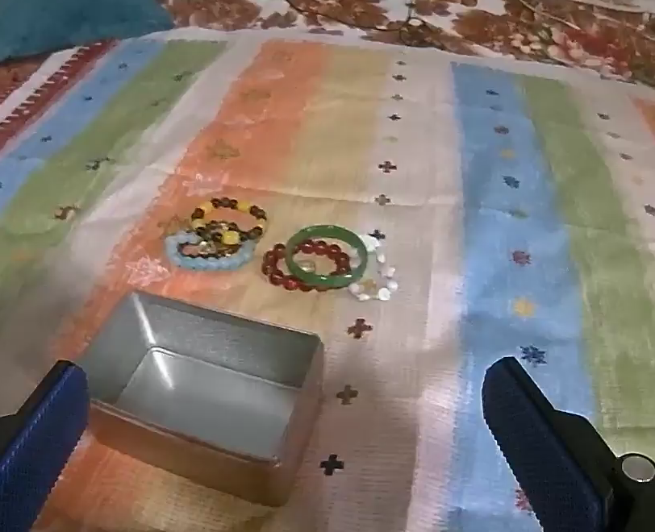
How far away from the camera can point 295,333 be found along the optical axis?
0.30 meters

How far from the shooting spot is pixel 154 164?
536 mm

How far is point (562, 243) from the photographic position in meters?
0.46

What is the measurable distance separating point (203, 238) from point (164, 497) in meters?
0.24

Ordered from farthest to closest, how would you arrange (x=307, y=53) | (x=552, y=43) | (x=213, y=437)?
(x=552, y=43) > (x=307, y=53) > (x=213, y=437)

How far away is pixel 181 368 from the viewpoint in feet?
1.14

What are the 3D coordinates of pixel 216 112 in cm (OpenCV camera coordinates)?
(-14.4, -20.0, 61.5)

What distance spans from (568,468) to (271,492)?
0.22m

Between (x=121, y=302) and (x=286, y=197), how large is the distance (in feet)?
0.74

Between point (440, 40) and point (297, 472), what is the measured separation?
2.543ft

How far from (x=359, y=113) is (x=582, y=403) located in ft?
1.46

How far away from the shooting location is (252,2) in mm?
904

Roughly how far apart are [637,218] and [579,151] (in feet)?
0.44

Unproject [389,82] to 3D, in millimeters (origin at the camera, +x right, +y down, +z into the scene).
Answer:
(92, -264, 682)

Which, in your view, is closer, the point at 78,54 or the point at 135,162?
the point at 135,162

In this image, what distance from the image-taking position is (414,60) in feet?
2.45

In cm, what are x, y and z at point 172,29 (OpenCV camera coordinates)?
(-29.4, -45.2, 84.1)

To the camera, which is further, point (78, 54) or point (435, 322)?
point (78, 54)

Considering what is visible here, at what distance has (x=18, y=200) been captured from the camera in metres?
0.49

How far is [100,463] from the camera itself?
0.953 feet

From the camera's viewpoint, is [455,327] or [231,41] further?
[231,41]

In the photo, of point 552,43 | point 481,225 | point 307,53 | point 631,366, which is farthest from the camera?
point 552,43

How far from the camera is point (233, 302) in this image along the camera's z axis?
401mm
